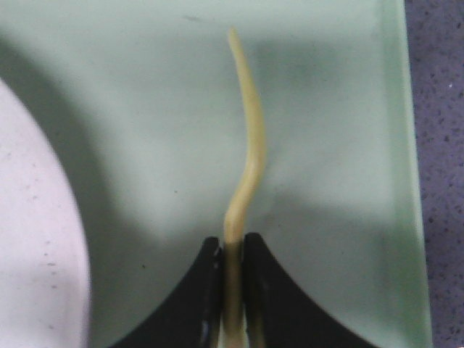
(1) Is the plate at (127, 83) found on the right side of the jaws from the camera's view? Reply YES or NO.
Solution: NO
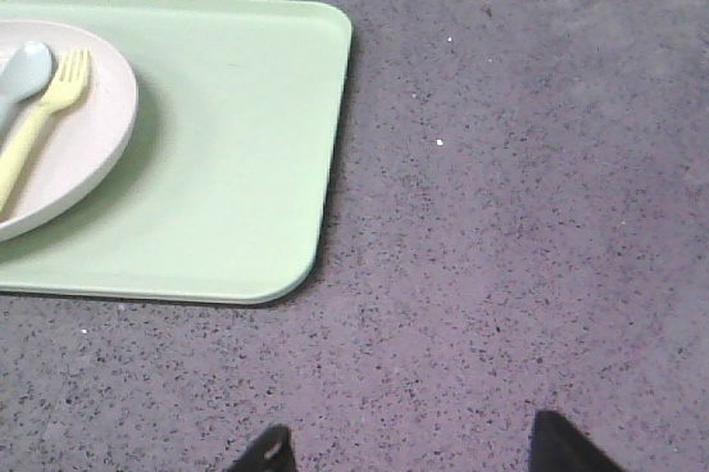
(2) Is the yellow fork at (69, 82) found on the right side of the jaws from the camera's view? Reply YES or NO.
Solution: NO
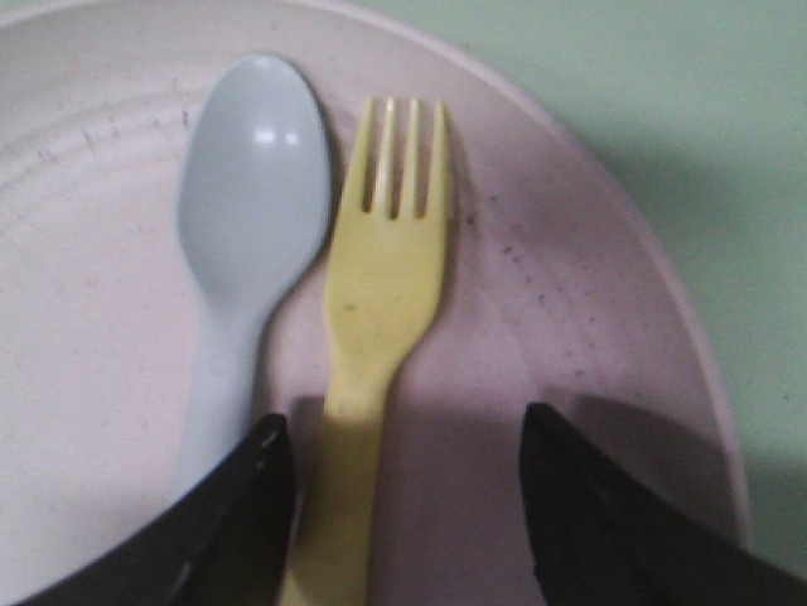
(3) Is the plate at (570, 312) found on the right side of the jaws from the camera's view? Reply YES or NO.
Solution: YES
